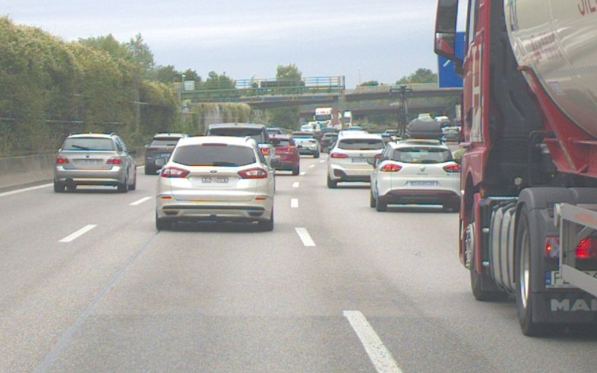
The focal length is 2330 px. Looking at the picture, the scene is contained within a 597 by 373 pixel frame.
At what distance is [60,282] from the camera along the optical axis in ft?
76.2

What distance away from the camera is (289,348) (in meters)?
16.5

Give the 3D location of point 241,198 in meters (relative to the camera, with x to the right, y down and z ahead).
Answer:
(-0.84, 0.17, 34.28)

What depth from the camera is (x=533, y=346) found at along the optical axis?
667 inches

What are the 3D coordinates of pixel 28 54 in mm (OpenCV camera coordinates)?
(-7699, -3735, 66281)

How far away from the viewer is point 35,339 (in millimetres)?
16954

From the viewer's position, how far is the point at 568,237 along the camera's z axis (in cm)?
1589

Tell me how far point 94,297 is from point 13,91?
4316cm

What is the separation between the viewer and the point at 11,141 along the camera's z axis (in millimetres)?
63183

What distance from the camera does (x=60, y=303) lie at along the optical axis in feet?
66.1

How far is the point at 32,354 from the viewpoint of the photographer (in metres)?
15.7

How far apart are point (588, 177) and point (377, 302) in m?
2.45

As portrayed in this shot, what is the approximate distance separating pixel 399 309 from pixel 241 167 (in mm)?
14261

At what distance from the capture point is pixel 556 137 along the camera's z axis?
1949 cm

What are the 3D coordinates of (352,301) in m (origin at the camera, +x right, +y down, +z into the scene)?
(0.49, 1.03, 21.21)
